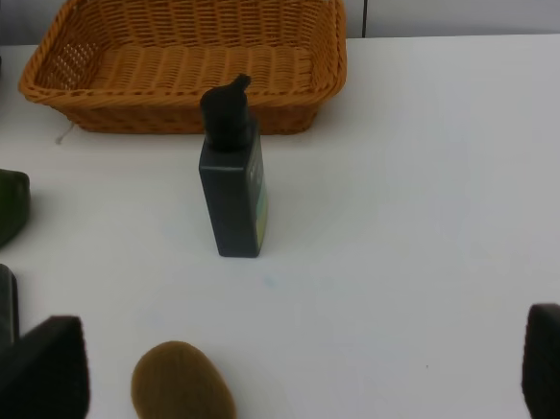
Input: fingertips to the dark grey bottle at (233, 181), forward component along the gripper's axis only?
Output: About 26.2 centimeters, forward only.
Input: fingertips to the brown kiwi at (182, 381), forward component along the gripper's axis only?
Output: About 18.7 centimeters, forward only.
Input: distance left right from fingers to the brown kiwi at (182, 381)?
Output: That's 6.6 centimeters to the left.
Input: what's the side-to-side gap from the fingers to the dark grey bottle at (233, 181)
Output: My estimate is 3.7 centimeters to the left.
